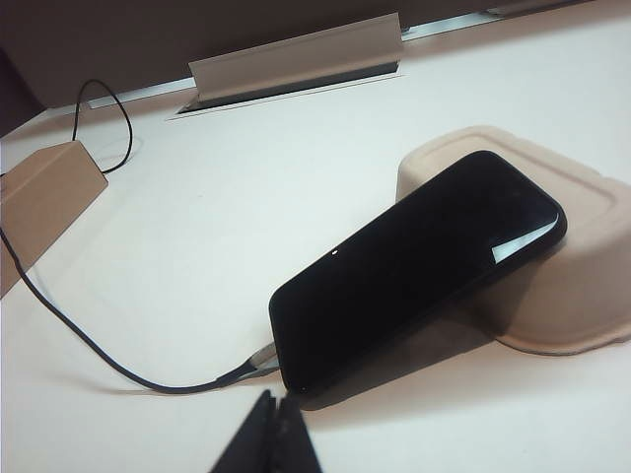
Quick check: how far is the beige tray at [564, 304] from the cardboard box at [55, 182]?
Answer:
About 0.508 m apart.
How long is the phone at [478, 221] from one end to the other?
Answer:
Estimated 0.163 m.
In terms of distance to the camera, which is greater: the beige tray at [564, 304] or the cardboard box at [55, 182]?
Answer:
The more distant is the cardboard box.
